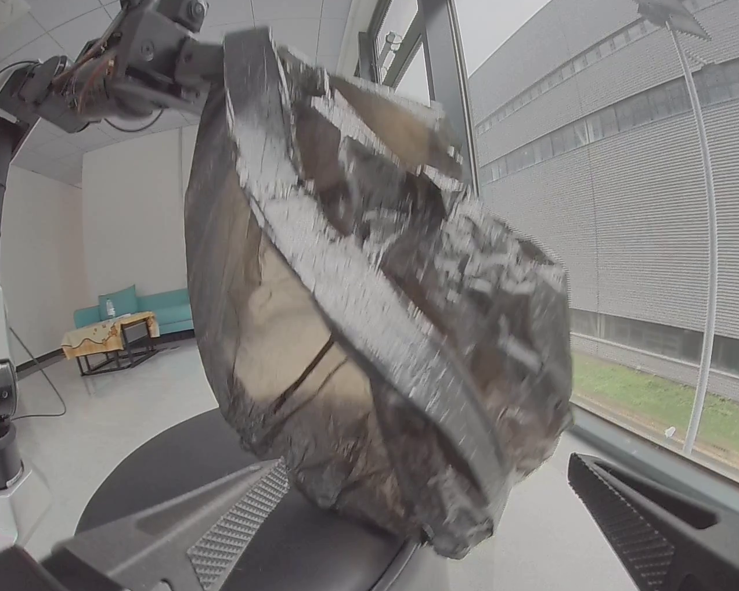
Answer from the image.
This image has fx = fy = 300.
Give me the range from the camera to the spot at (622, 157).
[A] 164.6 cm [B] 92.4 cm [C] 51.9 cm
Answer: C
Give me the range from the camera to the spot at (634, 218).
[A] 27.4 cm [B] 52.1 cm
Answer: B
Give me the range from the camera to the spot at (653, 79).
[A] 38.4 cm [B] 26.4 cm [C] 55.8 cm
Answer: A
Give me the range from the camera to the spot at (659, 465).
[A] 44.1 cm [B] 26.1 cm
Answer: A
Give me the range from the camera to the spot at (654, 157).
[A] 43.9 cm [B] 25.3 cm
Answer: A
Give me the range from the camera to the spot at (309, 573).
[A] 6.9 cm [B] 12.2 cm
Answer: B
